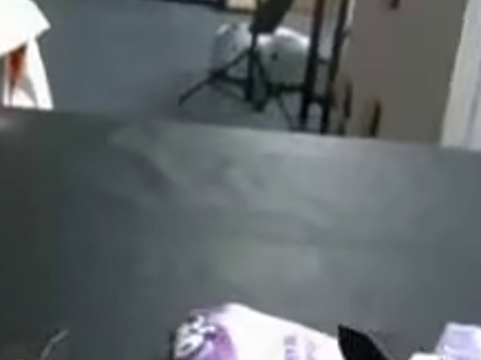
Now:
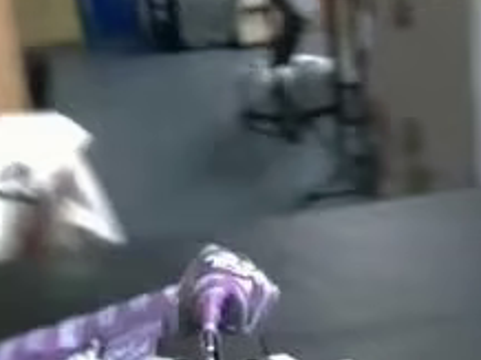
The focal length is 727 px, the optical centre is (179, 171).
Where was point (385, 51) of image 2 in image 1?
[367, 28]
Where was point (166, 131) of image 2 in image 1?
[131, 69]
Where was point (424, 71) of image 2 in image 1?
[402, 56]
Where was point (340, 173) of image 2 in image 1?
hidden
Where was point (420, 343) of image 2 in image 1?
[347, 262]
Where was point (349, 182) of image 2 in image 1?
hidden
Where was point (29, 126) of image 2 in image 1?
out of view
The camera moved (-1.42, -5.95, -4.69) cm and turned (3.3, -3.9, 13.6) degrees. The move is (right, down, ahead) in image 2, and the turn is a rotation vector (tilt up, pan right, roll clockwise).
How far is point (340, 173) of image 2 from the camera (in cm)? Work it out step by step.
In image 1: hidden, so can't triangulate
Depth ≈ 285.8 cm
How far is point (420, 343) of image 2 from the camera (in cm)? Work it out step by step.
In image 1: (347, 262)
Lens distortion: small
With the camera's turn undone = (347, 262) rotated by (-3.3, 3.9, -13.6) degrees = (423, 257)
Shift in y = 257 - 343 = -86 px
Pixels from centre = 257 - 171 = 86 px
Depth = (focal length × move down - pixels from centre × move ahead) / shift = (727 × (-5.95) - 86 × (-4.69)) / (-86) = (-4325.65 - (-403.34)) / (-86) = -3922.31 / (-86) = 45.6 cm
